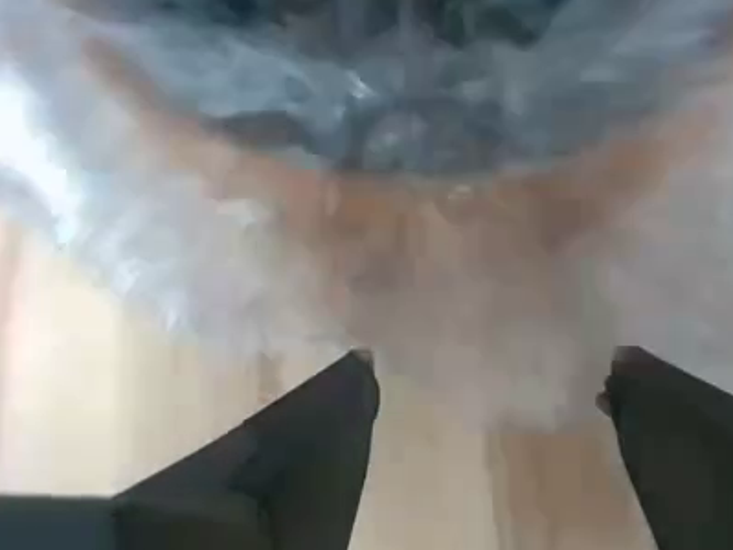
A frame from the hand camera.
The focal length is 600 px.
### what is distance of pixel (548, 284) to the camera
about 15.6 cm

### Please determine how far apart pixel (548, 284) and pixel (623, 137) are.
about 4.8 cm

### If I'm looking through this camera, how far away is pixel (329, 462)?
about 7.6 cm

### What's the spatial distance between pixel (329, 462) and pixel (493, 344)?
about 8.9 cm

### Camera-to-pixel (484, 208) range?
about 16.3 cm

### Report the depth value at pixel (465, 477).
about 15.0 cm

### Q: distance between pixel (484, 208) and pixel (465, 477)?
about 7.1 cm

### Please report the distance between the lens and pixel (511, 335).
about 15.5 cm

